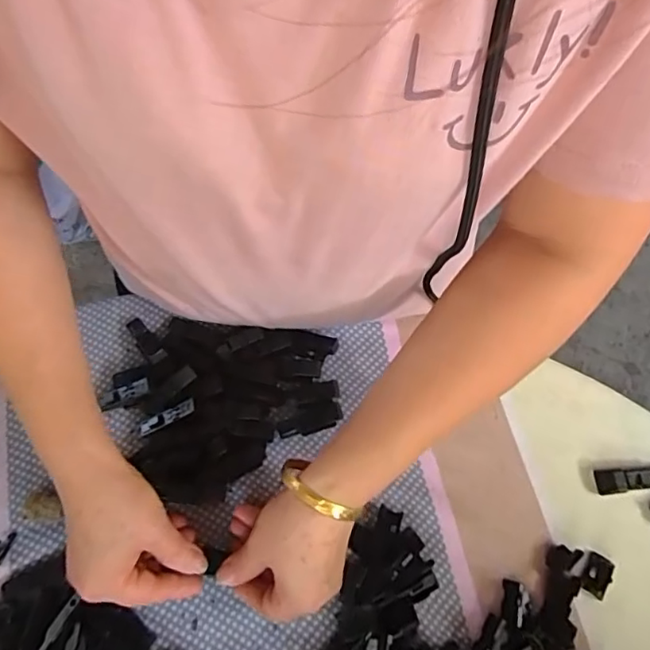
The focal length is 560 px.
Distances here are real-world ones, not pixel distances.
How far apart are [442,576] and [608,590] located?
120mm

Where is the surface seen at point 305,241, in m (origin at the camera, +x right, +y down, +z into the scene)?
(-0.010, -0.042, 0.272)

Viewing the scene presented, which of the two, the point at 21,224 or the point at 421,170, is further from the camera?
the point at 21,224

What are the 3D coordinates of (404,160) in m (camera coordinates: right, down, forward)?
(0.031, -0.065, 0.213)

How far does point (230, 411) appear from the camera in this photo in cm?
43.6

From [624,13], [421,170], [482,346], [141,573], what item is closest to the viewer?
[624,13]

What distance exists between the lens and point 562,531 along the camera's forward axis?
1.450 feet

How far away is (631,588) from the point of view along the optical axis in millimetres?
437

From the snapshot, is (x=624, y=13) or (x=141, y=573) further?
(x=141, y=573)

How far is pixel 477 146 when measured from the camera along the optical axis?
213 mm

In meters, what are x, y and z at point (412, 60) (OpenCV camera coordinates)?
(0.029, -0.089, 0.180)

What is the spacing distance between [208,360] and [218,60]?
28.5 centimetres

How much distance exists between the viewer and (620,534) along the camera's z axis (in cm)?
44.4

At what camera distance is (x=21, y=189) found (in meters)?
0.326

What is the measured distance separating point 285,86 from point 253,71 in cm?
1.3

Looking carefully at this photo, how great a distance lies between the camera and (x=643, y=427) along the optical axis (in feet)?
1.572

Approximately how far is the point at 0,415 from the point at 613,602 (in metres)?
0.481

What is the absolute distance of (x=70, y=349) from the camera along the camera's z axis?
1.142 feet

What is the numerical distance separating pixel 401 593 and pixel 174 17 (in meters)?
0.388

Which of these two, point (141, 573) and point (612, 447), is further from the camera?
point (612, 447)

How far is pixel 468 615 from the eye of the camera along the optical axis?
0.421m

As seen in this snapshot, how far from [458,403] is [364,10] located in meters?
0.224

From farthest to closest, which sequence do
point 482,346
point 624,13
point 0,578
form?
point 0,578, point 482,346, point 624,13
